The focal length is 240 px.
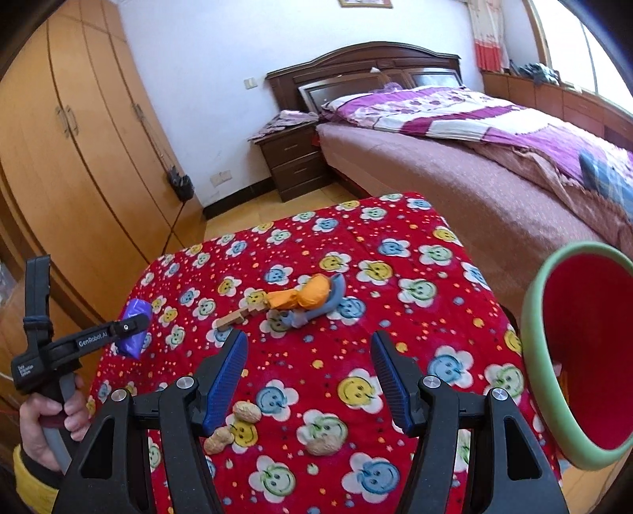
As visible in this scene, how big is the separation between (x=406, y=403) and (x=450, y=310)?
158mm

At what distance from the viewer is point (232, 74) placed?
1.344 metres

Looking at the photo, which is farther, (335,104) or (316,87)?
(316,87)

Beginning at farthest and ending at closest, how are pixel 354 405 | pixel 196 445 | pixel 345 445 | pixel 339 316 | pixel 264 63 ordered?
1. pixel 264 63
2. pixel 339 316
3. pixel 354 405
4. pixel 345 445
5. pixel 196 445

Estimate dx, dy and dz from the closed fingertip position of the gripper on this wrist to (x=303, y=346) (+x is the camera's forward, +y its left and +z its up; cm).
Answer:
(9.1, 0.8, -3.4)

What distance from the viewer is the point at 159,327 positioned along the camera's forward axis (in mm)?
302

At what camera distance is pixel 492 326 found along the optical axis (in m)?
0.164

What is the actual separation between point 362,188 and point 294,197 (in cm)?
65.6

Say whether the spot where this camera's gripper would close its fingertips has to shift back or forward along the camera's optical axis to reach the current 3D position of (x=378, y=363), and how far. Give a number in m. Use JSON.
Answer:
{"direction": "back", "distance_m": 0.027}

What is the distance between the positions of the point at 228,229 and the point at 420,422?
1.837 m

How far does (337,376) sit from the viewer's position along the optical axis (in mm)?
188

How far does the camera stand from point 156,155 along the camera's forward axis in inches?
47.46

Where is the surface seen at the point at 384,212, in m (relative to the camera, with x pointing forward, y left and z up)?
(0.338, -0.106, 0.085)

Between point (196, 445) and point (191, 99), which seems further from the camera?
point (191, 99)

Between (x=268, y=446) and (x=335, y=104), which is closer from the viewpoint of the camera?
(x=268, y=446)

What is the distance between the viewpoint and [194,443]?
49mm

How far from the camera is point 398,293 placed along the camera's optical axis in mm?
231

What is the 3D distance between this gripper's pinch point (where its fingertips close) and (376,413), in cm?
8.8

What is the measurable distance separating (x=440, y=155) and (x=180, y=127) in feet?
5.897

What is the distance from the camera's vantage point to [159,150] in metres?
1.250

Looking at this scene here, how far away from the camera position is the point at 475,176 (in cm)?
55.0

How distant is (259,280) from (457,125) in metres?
0.929

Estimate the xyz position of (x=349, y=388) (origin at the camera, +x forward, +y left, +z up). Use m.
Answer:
(0.177, -0.030, -0.093)

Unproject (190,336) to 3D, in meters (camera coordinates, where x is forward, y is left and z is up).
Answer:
(0.271, 0.150, -0.082)

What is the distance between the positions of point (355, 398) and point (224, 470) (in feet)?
0.424

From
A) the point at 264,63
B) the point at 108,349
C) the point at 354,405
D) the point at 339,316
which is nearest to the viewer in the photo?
the point at 354,405

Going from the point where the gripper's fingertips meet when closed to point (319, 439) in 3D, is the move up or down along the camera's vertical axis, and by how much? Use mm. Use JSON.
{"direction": "down", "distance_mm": 84}
